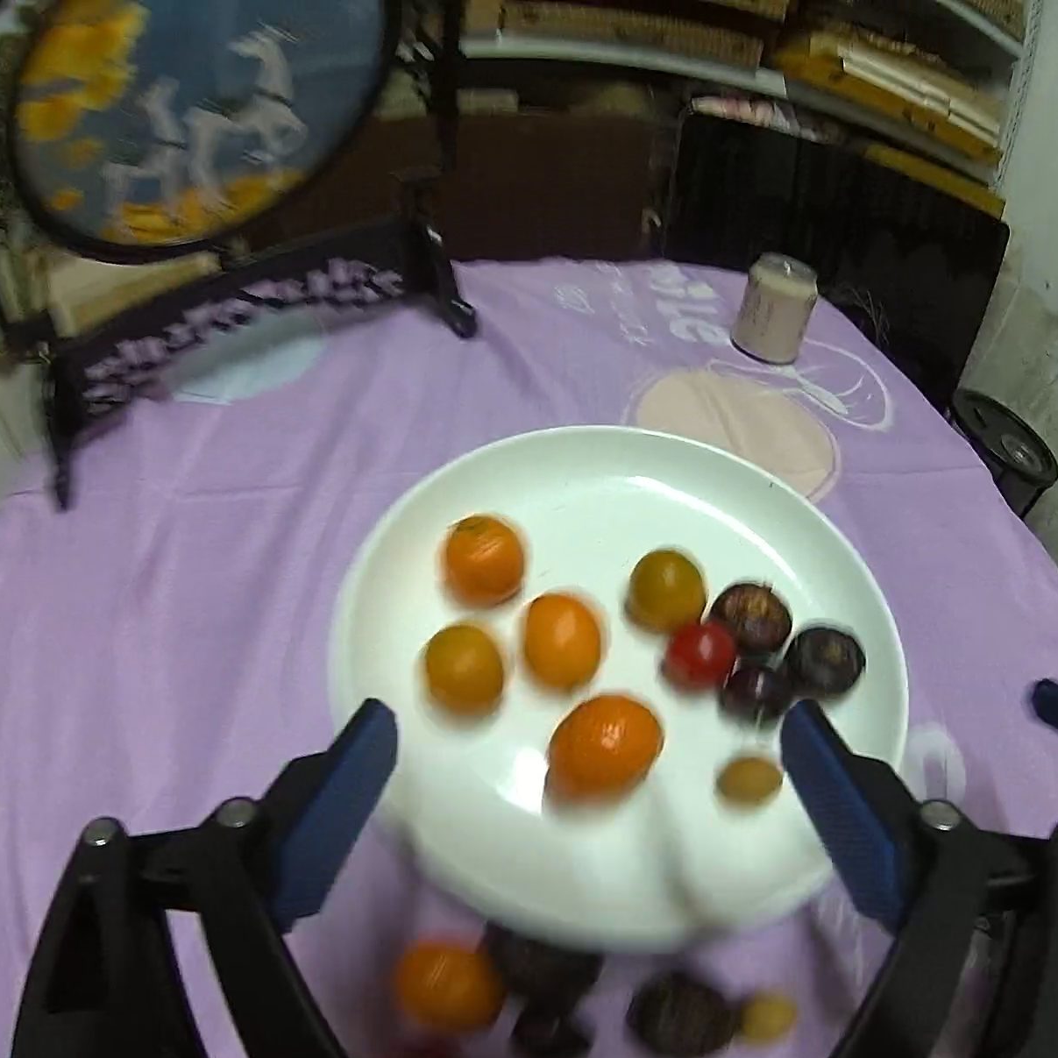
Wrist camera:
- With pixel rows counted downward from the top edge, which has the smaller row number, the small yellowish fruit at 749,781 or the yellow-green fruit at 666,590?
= the yellow-green fruit
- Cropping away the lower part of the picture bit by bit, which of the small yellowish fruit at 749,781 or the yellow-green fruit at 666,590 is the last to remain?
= the yellow-green fruit
